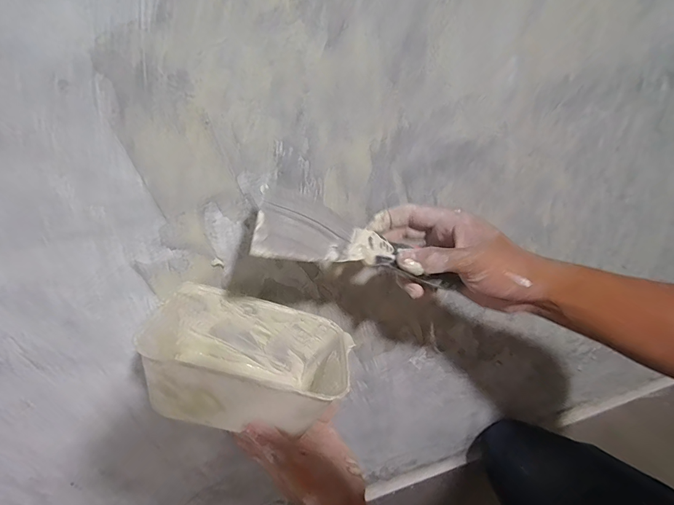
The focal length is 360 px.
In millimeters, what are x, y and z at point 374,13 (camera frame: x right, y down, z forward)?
(31, -197, 299)

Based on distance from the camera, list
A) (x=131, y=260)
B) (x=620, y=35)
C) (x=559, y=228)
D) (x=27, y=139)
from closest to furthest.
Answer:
(x=27, y=139) → (x=131, y=260) → (x=620, y=35) → (x=559, y=228)

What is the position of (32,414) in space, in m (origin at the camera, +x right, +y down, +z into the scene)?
(-0.332, 0.177, 0.397)

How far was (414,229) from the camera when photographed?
33.8cm

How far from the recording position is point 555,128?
1.318 feet

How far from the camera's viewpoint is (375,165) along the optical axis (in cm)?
36.6

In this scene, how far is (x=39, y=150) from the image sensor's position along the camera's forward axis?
0.921 ft

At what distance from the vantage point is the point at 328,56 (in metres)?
0.304

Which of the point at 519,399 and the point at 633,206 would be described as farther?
the point at 519,399

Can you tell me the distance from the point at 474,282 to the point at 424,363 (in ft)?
0.953

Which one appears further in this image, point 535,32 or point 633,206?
point 633,206

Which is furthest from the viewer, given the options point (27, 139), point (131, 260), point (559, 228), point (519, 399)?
point (519, 399)

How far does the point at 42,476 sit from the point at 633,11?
0.847 metres

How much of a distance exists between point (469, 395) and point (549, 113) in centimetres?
45.2

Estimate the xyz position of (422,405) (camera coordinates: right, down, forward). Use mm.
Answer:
(139, 250, 592)

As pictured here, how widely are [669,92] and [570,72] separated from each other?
0.158 metres

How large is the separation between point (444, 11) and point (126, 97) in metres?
0.271

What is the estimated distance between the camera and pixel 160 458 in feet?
1.585

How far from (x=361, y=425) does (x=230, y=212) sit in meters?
0.408

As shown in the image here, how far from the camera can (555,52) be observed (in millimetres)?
363

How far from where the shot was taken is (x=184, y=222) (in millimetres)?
341

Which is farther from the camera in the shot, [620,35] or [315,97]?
[620,35]

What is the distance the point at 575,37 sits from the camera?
14.32 inches
